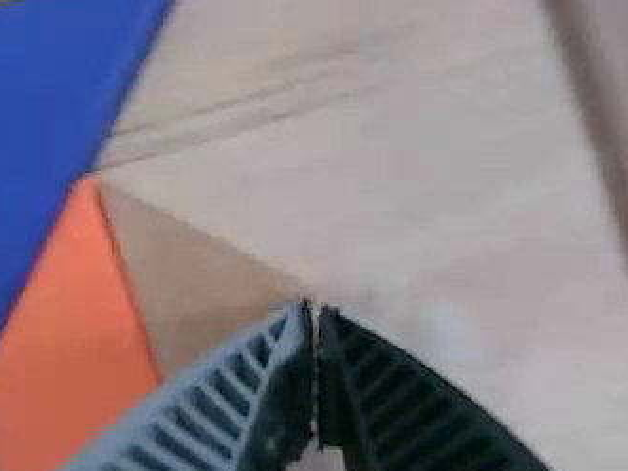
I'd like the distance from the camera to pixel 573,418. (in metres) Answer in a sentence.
From the lens, pixel 573,418 is about 0.139 m away.

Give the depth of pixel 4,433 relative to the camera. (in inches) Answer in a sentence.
The depth of pixel 4,433 is 5.3 in.

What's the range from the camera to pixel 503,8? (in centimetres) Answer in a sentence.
Pixel 503,8 lies at roughly 12.8 cm from the camera.

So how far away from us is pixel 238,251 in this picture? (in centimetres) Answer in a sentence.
Looking through the camera, pixel 238,251 is about 13.3 cm away.

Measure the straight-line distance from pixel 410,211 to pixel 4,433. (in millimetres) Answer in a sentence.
The 3D distance between pixel 410,211 and pixel 4,433 comes to 69 mm.

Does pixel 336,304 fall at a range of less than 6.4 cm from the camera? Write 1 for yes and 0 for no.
0

